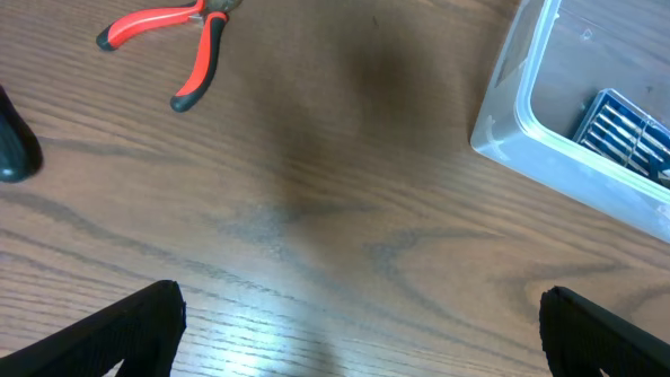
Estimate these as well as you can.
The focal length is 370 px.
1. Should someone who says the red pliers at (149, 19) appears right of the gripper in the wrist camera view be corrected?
yes
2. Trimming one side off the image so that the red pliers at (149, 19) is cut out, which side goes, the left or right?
left
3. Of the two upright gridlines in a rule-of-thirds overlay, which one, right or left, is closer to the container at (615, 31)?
right
